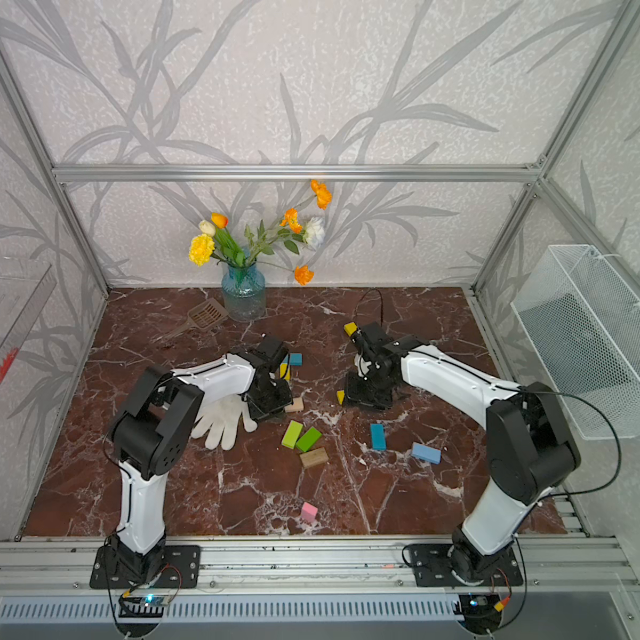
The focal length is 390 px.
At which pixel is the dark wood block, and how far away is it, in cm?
(317, 456), 88.2 cm
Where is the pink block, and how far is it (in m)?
(309, 511), 0.768 m
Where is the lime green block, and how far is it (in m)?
(294, 429), 0.925 m
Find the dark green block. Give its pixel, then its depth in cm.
(308, 441), 90.7 cm
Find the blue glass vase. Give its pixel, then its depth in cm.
(245, 303), 106.8 cm
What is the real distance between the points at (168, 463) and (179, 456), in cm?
2.0
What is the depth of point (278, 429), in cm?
93.6
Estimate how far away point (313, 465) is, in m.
0.878
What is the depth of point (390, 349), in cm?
67.8
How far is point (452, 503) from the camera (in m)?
0.832
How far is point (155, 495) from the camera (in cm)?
59.0
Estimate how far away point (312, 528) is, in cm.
79.7
